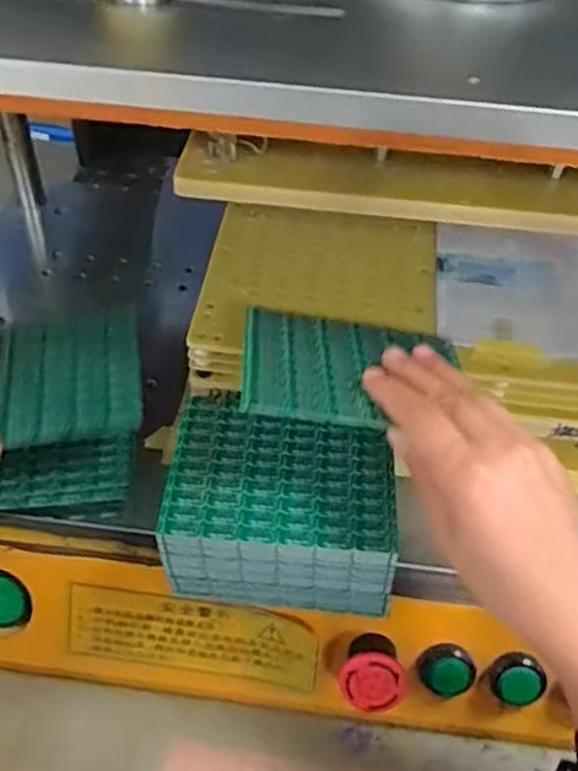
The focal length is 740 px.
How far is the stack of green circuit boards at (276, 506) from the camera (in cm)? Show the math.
Opposite edges: (158, 511), (397, 511)
Actual span ≈ 14.1 cm
Apparent span = 397 − 158 = 239 px
Depth = focal length × actual span ÷ apparent span = 740 × 14.1 ÷ 239 = 43.7 cm
